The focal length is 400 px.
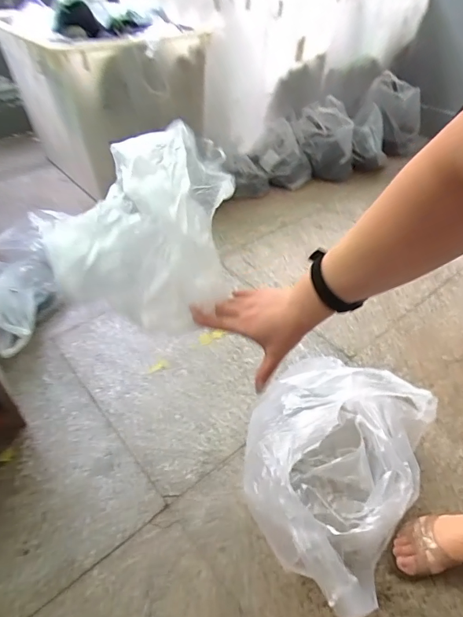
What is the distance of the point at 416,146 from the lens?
2.22 metres

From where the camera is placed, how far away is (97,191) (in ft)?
6.00

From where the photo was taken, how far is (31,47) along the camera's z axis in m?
1.53

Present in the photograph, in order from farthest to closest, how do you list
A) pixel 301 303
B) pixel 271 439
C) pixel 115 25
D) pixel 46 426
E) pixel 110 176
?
pixel 110 176, pixel 115 25, pixel 46 426, pixel 271 439, pixel 301 303

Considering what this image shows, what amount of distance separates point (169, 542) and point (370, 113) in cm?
192.2

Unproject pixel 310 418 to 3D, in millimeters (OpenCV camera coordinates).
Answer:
(157, 219, 795)

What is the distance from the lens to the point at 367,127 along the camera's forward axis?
6.160 ft

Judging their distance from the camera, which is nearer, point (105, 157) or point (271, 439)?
point (271, 439)

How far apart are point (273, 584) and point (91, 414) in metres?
0.55

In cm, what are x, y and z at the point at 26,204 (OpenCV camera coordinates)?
(-91.2, -46.3, 179.7)

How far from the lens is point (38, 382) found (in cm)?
105.6

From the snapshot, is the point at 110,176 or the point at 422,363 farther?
the point at 110,176

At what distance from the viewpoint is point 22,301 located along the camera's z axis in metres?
1.12

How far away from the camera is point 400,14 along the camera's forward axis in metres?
2.16

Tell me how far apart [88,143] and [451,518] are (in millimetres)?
1703

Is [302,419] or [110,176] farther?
[110,176]

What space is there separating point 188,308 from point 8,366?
777mm

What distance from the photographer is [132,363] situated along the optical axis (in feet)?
3.66

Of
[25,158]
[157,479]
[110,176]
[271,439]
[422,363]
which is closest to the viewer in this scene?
[271,439]

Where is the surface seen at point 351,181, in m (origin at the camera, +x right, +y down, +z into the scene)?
(0.576, -0.609, 1.923)

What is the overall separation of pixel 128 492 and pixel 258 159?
152.6cm

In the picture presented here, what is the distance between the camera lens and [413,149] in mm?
2189

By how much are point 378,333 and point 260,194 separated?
954 mm
